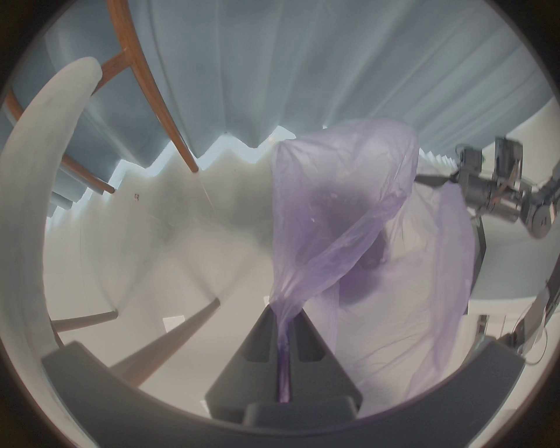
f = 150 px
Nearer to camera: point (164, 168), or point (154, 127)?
point (154, 127)

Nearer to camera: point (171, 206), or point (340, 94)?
point (340, 94)

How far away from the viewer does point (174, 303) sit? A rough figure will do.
approximately 374mm

